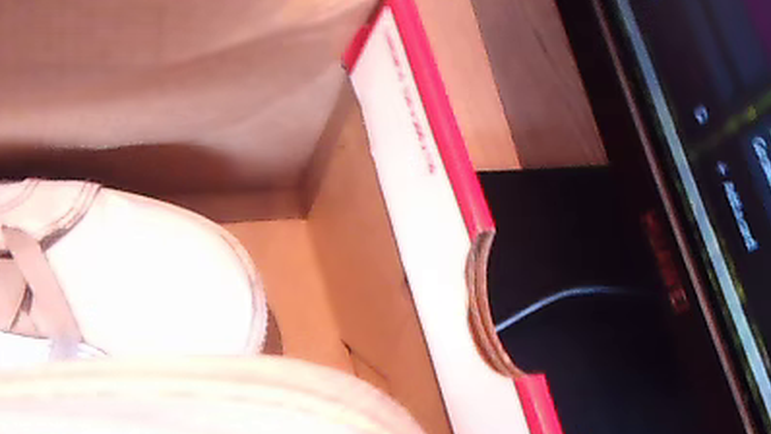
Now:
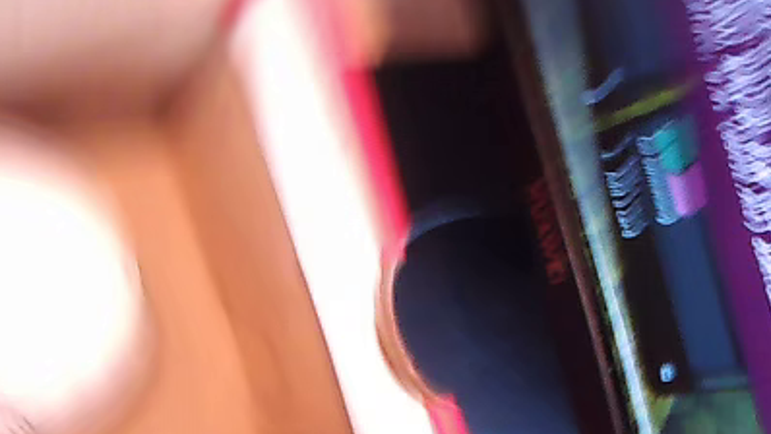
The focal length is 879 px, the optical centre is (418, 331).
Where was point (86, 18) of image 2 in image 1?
[234, 93]
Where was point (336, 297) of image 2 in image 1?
[450, 325]
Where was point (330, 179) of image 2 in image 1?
[442, 206]
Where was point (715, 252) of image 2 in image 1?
out of view
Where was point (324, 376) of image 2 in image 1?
[443, 418]
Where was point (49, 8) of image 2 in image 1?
[203, 82]
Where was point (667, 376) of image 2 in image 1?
out of view
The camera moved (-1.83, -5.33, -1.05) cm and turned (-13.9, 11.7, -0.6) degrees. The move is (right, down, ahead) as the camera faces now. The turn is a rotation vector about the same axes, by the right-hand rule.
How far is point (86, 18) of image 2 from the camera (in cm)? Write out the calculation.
Match in image 1: (234, 93)
Lens distortion: small
Corrected for the turn = (234, 93) rotated by (13.9, -11.7, 0.6) degrees = (6, -189)
Disparity in y = -189 − 18 = -207 px
Pixels from centre = -189 − 331 = -520 px
Depth = (focal length × move down − pixels from centre × move ahead) / disparity = (879 × (-5.33) − (-520) × (-1.05)) / (-207) = (-4685.07 − 546) / (-207) = -5231.07 / (-207) = 25.3 cm
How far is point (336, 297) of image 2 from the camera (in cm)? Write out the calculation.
Match in image 1: (450, 325)
Lens distortion: small
Corrected for the turn = (450, 325) rotated by (13.9, -11.7, 0.6) degrees = (268, 104)
Disparity in y = 104 − 297 = -193 px
Pixels from centre = 104 − 331 = -227 px
Depth = (focal length × move down − pixels from centre × move ahead) / disparity = (879 × (-5.33) − (-227) × (-1.05)) / (-193) = (-4685.07 − 238.35) / (-193) = -4923.42 / (-193) = 25.5 cm
